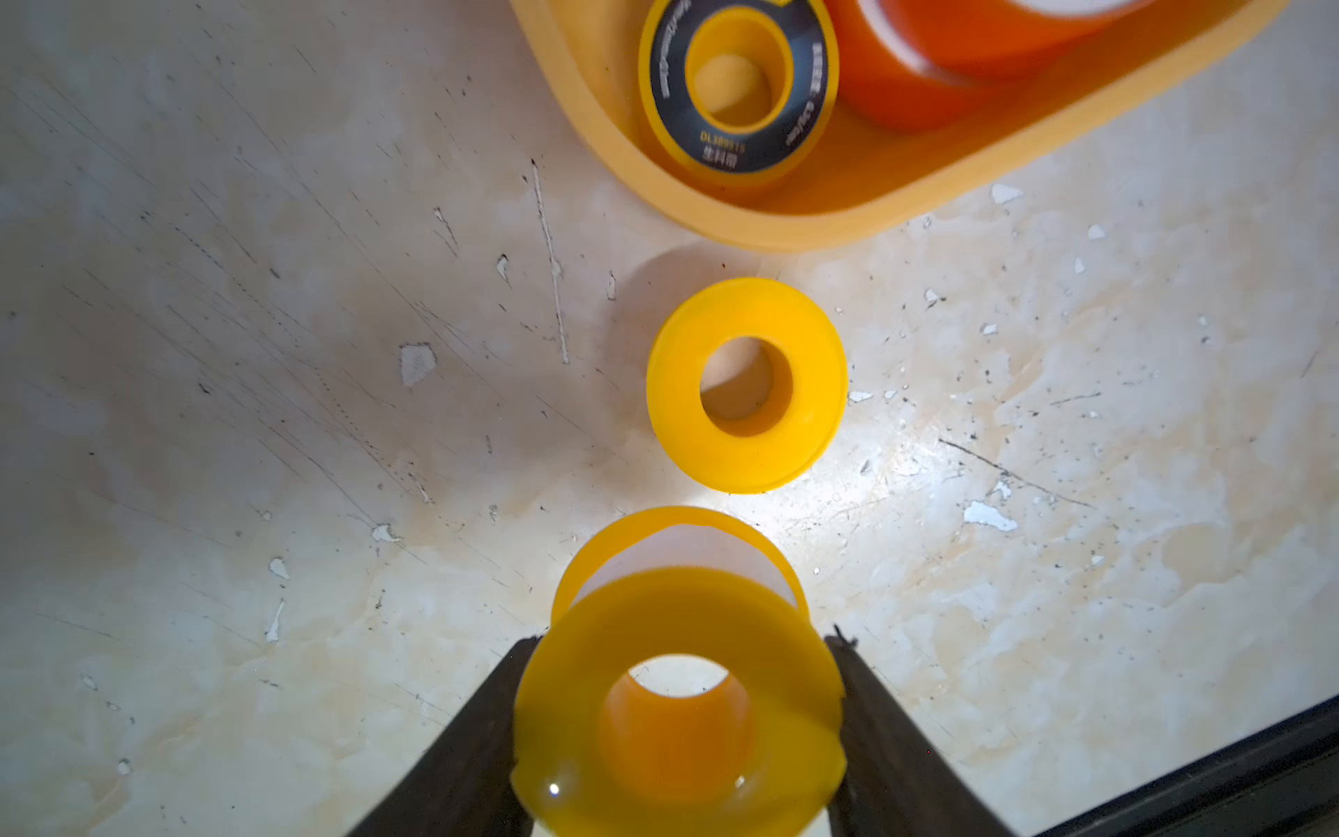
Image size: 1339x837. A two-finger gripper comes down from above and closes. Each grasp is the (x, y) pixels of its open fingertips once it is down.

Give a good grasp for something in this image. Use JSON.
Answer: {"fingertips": [[593, 398], [874, 383]]}

